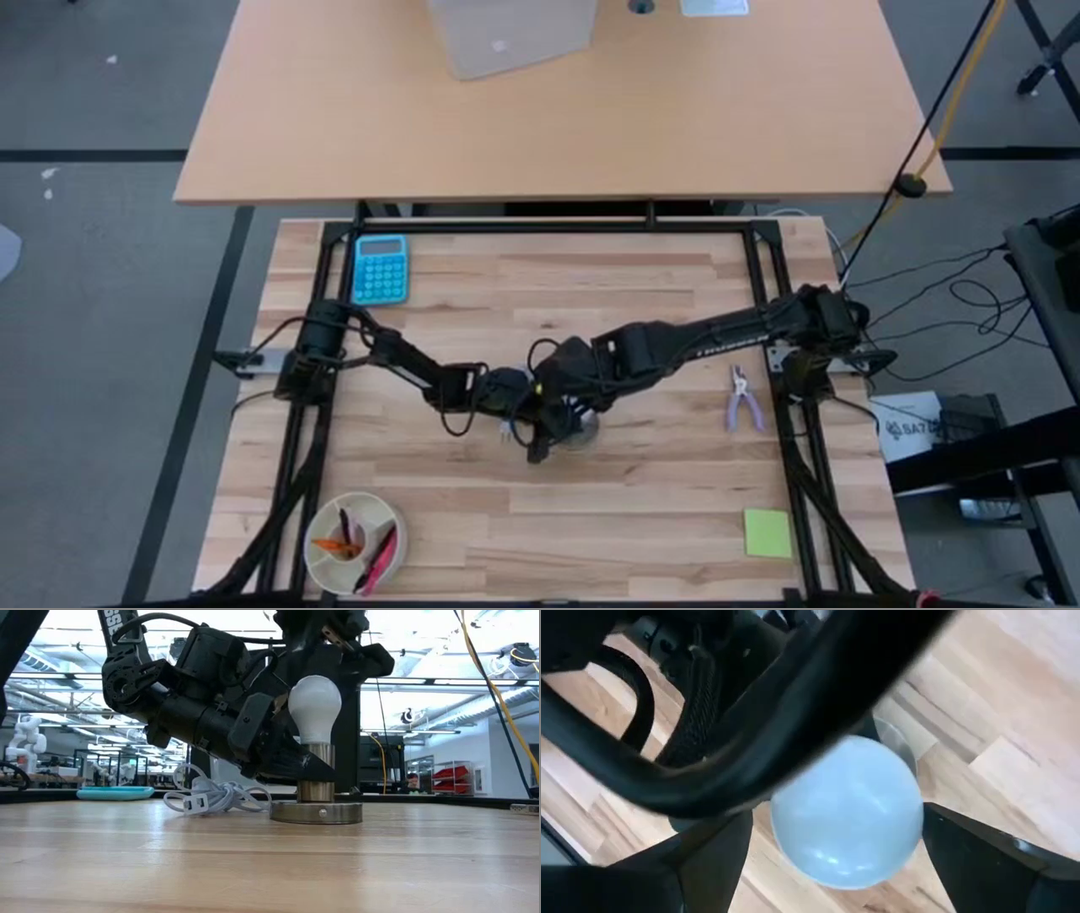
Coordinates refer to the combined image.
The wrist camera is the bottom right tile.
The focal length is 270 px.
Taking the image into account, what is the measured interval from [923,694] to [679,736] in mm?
179

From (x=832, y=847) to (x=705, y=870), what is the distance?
1.77 inches

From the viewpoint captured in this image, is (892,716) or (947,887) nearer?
(947,887)

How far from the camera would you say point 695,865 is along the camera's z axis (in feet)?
0.208

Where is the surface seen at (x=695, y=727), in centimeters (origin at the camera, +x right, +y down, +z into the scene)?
(-3.8, -1.2, 8.8)

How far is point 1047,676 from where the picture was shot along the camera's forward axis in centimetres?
18.2

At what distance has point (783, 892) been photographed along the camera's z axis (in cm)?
25.5

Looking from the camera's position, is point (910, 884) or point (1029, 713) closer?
point (1029, 713)

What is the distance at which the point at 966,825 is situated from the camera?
82 mm

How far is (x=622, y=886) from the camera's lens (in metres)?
0.043

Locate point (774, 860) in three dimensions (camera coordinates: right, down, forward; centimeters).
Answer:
(-3.7, 9.2, 25.9)

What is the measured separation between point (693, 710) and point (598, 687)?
0.923 feet

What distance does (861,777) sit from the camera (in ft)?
0.319

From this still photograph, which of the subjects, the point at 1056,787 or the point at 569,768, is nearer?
the point at 1056,787

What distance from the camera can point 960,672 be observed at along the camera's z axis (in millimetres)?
199

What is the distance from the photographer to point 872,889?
0.752 ft

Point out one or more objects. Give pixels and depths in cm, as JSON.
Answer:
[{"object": "globe", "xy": [848, 812], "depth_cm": 9.7}]
